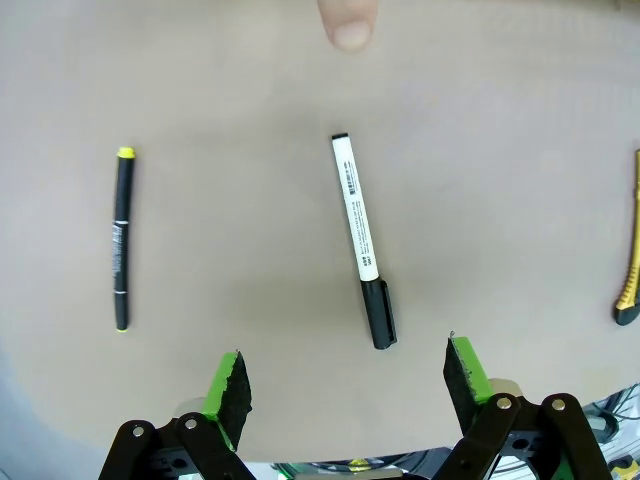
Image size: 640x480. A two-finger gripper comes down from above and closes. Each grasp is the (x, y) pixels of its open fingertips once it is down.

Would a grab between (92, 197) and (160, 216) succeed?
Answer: Yes

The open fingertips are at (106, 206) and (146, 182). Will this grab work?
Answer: No

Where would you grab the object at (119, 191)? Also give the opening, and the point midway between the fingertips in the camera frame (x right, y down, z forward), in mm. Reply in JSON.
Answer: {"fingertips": [[105, 243], [141, 252]], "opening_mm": 30, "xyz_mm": [-133, 3, 223]}

